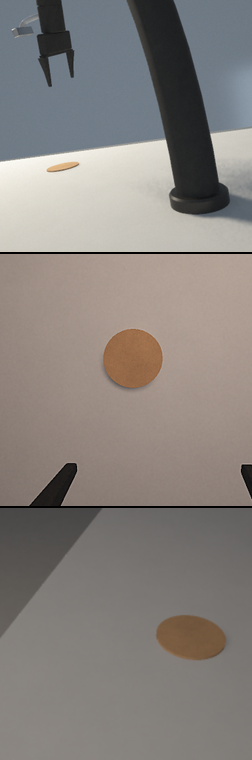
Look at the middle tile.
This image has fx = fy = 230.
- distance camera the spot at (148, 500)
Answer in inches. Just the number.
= 17.4
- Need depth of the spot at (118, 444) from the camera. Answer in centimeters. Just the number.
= 42.6
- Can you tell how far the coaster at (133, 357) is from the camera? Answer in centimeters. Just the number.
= 40.4
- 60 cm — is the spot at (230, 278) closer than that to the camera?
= Yes
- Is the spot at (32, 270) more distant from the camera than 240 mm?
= Yes
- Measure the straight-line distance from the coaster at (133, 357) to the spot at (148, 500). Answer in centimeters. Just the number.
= 26.1
